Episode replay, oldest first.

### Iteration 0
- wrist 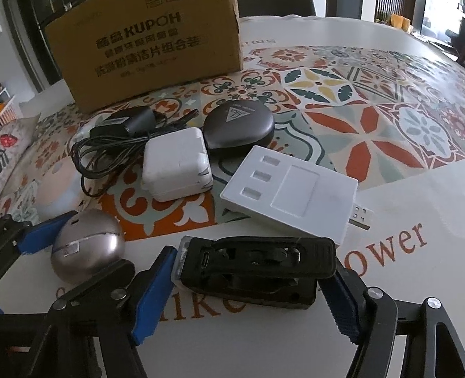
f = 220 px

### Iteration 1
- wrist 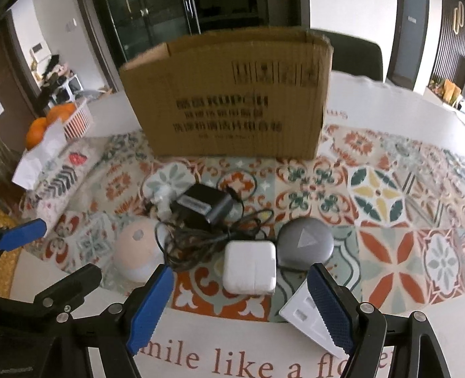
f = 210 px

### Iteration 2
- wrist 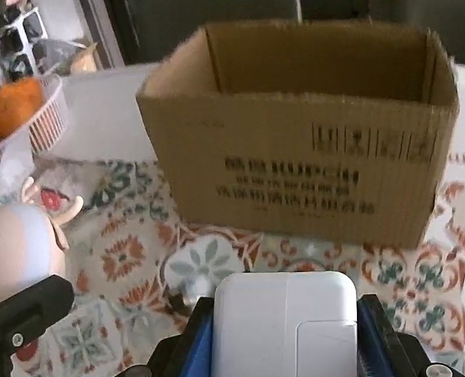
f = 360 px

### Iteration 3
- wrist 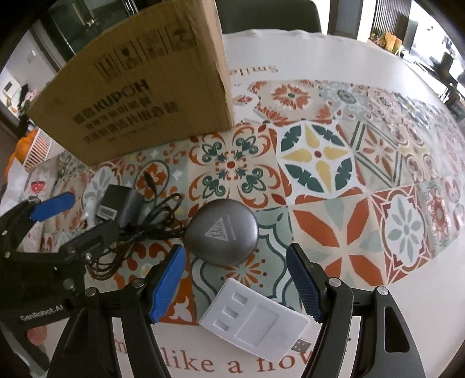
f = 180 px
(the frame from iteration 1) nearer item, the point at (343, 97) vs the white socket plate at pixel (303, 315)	The white socket plate at pixel (303, 315).
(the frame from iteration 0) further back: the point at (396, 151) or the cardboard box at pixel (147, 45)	The cardboard box at pixel (147, 45).
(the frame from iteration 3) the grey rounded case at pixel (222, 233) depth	5.0 inches.
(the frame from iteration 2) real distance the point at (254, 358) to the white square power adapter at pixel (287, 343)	0.4 inches.
